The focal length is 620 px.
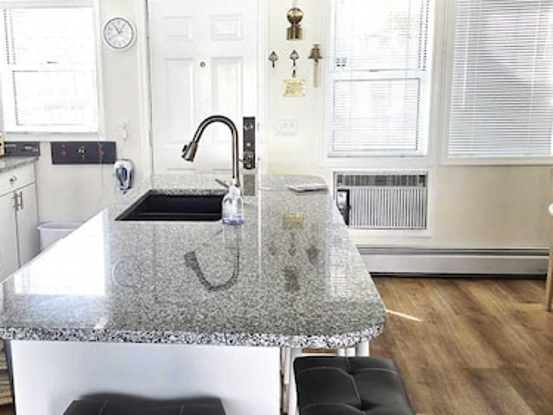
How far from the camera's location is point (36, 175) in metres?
4.52

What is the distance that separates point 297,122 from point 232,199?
7.70 feet

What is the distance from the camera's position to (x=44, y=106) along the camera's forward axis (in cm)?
447

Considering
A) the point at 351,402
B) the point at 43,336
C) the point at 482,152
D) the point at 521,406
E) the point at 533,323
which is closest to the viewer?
the point at 43,336

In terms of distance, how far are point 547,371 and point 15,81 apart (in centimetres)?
389

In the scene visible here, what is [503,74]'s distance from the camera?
14.6 ft

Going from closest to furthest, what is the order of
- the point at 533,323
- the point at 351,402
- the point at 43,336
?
the point at 43,336 < the point at 351,402 < the point at 533,323

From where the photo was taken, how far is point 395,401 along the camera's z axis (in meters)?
1.58

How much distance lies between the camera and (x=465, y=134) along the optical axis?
179 inches

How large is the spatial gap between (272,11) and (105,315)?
343 cm

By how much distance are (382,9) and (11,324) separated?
3.74 metres

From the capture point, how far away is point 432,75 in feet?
14.6

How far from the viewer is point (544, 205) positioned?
4.62m

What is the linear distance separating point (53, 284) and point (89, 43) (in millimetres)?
3247

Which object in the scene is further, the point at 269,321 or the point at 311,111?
the point at 311,111

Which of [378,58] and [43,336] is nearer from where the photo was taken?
[43,336]

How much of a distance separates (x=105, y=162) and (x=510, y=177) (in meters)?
2.95

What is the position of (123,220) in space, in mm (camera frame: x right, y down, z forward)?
(-611, 50, 2410)

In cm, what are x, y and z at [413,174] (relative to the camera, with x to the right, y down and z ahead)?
(99, -24, 461)

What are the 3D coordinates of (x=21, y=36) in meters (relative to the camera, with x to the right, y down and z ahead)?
(-1.87, -1.26, 4.34)

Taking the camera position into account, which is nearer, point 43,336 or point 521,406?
point 43,336

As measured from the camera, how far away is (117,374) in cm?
153

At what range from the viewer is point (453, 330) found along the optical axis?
12.1 ft
